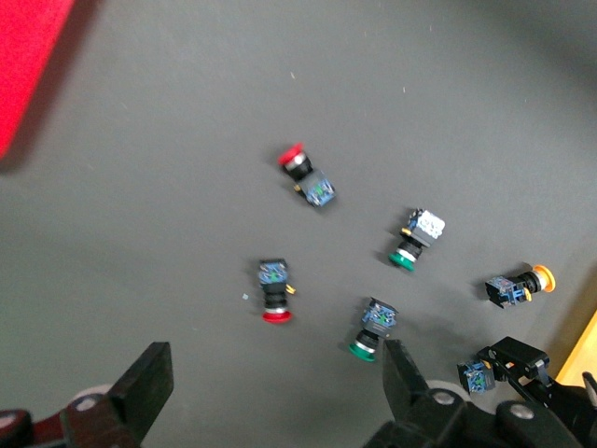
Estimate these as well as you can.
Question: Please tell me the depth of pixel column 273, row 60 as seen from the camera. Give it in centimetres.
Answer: It's about 44.4 centimeters away.

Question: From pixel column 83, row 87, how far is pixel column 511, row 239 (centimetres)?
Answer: 59.0 centimeters or so.

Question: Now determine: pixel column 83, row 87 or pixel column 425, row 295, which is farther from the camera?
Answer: Pixel column 425, row 295, by depth.

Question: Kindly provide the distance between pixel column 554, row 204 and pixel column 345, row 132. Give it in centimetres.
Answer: That's roughly 31.2 centimeters.

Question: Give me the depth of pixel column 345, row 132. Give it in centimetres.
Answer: 46.4 centimeters, roughly.

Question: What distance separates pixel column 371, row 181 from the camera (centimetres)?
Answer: Depth: 47.6 centimeters.

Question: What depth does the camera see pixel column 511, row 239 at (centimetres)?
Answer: I'd estimate 50.3 centimeters.

